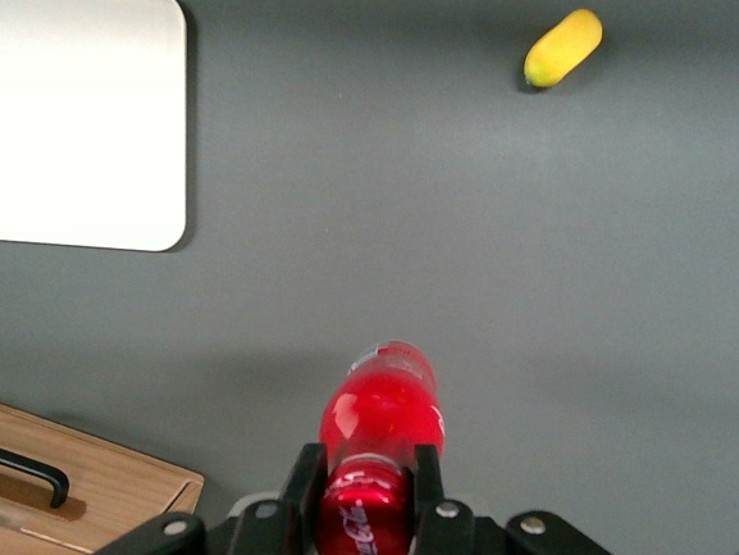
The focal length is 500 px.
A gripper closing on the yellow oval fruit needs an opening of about five centimetres.
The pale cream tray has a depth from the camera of fifty-two centimetres.
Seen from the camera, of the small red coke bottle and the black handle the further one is the black handle.
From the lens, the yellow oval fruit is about forty-eight centimetres away.
